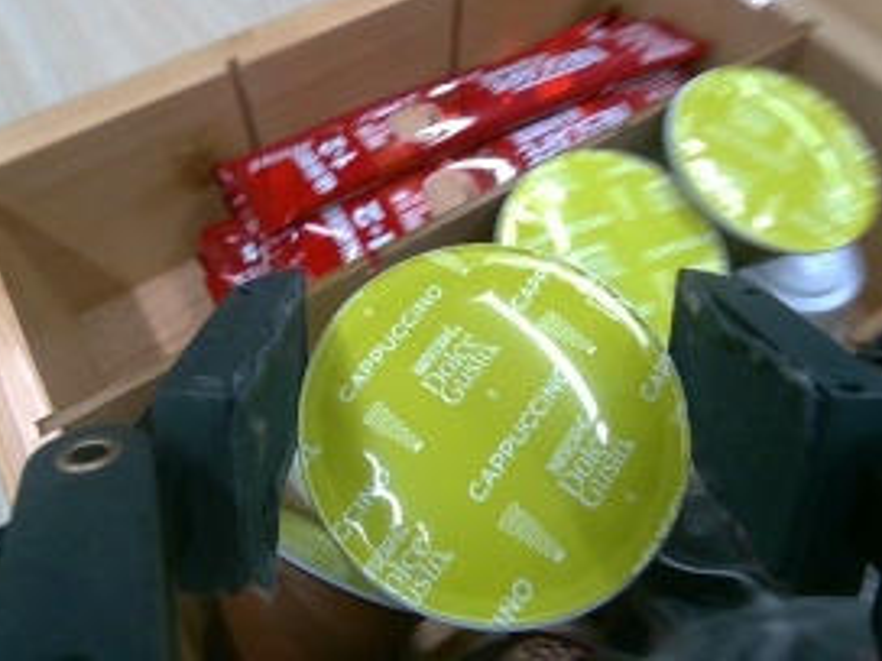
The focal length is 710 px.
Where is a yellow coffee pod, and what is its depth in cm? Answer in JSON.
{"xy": [497, 439], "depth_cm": 7.8}
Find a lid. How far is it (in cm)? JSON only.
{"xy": [598, 212], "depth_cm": 15.7}
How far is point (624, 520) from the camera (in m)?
0.077
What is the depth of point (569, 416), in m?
0.079
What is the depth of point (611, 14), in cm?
24.0
